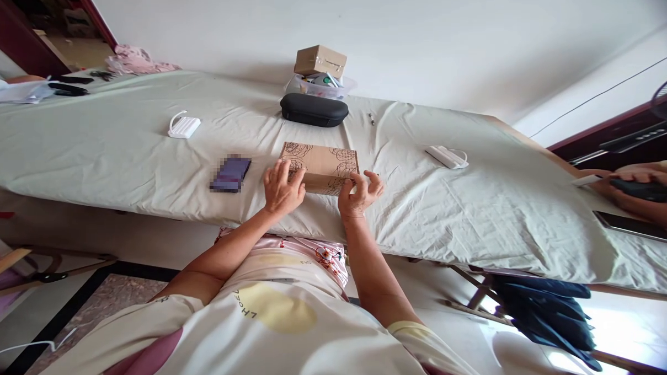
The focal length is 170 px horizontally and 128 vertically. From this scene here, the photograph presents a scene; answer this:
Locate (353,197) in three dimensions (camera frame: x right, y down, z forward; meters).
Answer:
(0.040, 0.029, 0.405)

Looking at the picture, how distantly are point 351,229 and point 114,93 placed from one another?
1202 millimetres

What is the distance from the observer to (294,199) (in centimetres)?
36.9

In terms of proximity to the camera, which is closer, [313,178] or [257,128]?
[313,178]

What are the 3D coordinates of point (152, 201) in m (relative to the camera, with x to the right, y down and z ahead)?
(-0.437, 0.047, 0.324)

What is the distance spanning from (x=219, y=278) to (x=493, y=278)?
3.407 feet

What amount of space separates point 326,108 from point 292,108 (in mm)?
139

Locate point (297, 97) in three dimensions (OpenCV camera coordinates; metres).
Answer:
(-0.143, -0.482, 0.687)

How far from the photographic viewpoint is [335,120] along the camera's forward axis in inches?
30.24

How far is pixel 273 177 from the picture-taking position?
362 millimetres

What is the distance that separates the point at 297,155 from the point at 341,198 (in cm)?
17.7

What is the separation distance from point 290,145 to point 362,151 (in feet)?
1.12

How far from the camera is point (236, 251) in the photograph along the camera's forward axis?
29.1 cm

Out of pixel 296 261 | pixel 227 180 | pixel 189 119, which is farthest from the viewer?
pixel 189 119

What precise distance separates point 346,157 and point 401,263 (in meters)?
0.89

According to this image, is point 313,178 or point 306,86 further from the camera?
point 306,86

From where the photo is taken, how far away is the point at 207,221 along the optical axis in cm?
36.2

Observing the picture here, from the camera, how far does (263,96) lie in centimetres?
87.3

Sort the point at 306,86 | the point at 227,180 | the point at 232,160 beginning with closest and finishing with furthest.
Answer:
the point at 227,180 → the point at 232,160 → the point at 306,86

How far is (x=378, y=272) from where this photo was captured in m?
0.37

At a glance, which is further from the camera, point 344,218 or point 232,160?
point 232,160

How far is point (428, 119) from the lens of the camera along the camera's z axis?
1.13 m

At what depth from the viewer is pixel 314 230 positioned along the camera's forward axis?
0.43 meters
